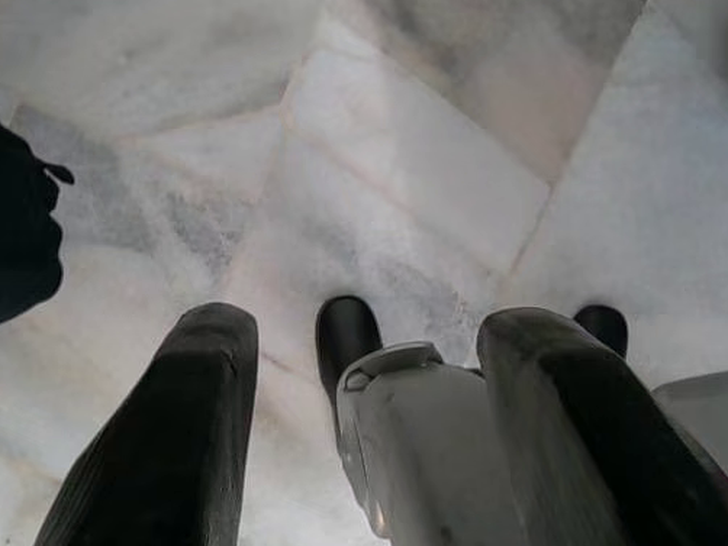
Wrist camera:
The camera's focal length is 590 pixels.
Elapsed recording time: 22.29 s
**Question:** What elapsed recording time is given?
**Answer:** 22.29 s

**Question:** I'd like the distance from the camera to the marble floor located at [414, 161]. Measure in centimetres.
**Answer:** 63.9 cm

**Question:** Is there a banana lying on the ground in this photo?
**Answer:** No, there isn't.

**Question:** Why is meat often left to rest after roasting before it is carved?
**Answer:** Resting helps the meat keep more of its juices when it is cut.

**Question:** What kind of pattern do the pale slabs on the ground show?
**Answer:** Cloudy grey veins and patches

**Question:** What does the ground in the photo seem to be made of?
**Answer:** It seems to be made of polished stone, such as marble.

